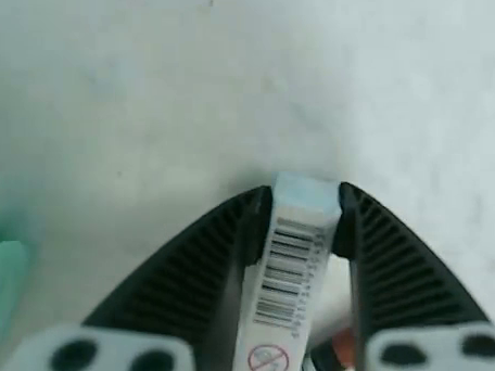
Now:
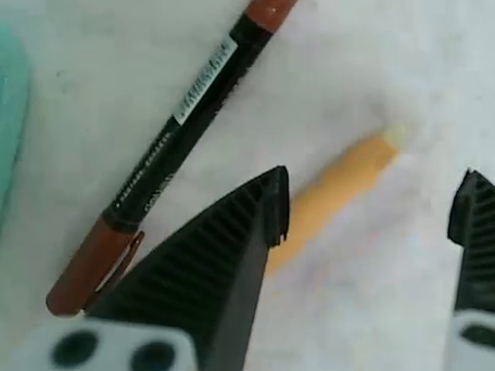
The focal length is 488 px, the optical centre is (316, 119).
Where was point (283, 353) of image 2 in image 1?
out of view
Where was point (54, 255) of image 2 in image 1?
out of view
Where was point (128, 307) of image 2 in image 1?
on the gripper
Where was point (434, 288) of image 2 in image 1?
out of view
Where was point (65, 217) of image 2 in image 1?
out of view
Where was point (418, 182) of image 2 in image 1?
out of view
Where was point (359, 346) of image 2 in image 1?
out of view
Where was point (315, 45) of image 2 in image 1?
hidden
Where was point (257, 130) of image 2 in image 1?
out of view
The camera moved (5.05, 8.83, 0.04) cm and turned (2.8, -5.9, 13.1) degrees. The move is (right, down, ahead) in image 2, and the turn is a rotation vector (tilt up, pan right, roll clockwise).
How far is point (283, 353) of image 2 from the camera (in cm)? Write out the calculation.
Same point in image 1: out of view, so can't triangulate
Depth by eye ≈ 16.2 cm
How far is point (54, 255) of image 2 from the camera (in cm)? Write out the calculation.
Same point in image 1: out of view, so can't triangulate
Depth by eye ≈ 16.3 cm
